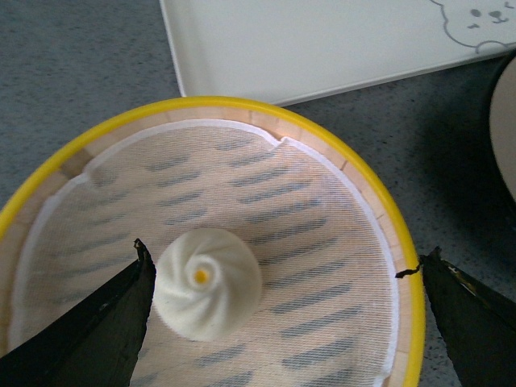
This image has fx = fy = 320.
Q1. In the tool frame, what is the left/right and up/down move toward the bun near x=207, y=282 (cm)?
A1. 3.3 left, 4.1 down

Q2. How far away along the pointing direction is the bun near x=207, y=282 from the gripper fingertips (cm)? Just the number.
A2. 3.4

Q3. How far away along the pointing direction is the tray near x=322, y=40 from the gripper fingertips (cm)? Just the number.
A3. 25.6

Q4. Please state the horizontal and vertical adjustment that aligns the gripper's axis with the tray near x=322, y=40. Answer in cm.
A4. 5.2 right, 4.7 up

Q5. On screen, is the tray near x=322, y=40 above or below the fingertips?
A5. Above

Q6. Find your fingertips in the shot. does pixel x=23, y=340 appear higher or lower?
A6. Lower

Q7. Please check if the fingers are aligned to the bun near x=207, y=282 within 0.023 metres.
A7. No

